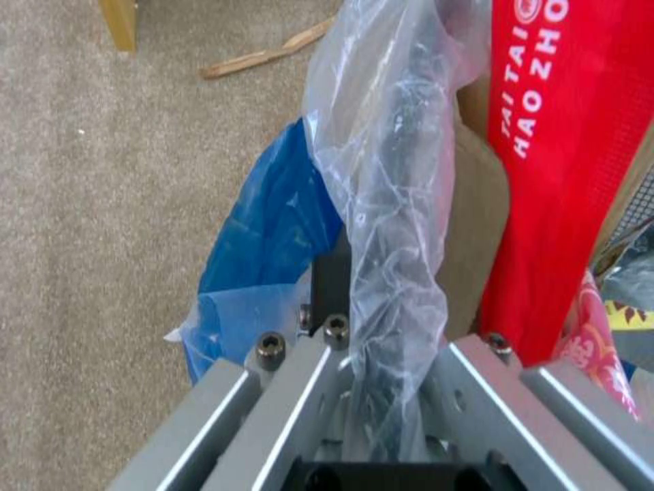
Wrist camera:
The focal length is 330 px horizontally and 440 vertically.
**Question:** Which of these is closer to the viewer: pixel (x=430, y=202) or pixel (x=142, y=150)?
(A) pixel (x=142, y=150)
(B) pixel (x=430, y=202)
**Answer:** B

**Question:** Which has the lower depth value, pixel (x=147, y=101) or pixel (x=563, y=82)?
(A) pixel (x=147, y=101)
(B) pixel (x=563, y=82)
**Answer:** B

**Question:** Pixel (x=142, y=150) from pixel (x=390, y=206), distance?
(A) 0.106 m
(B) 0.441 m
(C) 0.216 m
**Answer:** B

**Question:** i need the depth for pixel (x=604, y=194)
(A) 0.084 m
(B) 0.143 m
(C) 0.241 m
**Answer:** A

